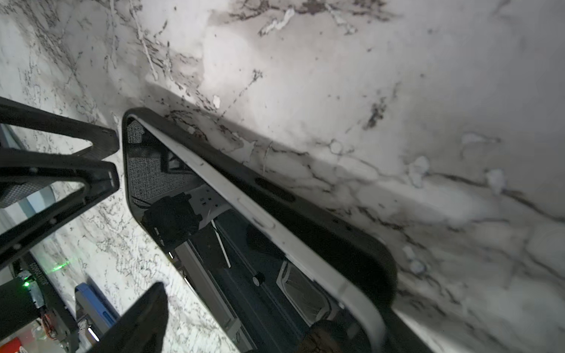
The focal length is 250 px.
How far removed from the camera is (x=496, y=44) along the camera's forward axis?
6.8cm

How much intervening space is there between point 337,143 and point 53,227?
5.29 inches

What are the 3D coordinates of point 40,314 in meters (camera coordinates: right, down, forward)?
(-0.340, 0.181, 0.339)

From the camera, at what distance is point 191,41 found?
11.2 centimetres

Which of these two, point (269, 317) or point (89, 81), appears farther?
point (89, 81)

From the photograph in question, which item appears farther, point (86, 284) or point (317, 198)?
point (86, 284)

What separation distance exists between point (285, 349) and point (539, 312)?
8.3 cm

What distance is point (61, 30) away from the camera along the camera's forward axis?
16.1 cm

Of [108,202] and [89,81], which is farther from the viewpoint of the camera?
[108,202]

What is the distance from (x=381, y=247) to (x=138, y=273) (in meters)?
0.189

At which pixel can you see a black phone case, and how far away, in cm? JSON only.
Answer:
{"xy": [304, 207], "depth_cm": 9.9}

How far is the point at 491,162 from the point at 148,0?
157mm

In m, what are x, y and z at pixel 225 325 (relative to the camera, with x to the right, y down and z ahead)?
(-0.030, 0.070, 0.130)

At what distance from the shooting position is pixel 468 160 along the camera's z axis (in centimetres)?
7.8

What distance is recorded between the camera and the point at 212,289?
130 mm

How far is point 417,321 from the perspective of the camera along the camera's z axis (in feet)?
0.328

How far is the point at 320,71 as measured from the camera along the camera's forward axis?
0.293 ft

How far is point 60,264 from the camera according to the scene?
29.3 centimetres
